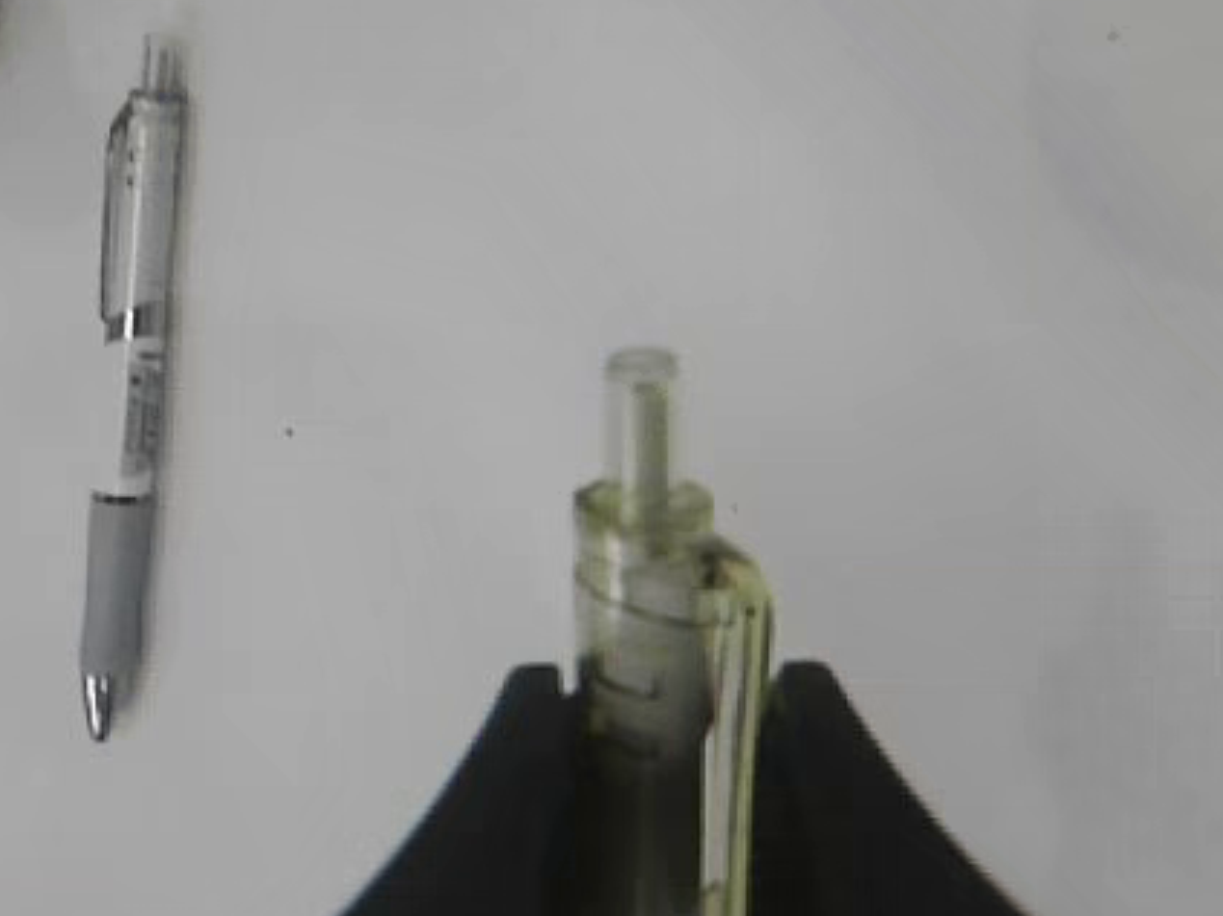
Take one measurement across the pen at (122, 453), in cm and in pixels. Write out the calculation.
Actual span ≈ 15.0 cm
Edges: (100, 741), (154, 38)
Apparent span = sqrt((154 - 100)^2 + (741 - 38)^2) = 705 px
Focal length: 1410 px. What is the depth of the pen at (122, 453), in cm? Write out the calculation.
Distance from the camera = focal length * actual span / apparent span = 1410 * 15.0 / 705 = 30.0 cm
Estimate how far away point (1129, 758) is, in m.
0.272
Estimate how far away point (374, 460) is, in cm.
29.7
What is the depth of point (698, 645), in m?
0.108
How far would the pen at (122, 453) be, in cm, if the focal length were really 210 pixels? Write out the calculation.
Distance from the camera = focal length * actual span / apparent span = 210 * 15.0 / 705 = 4.5 cm
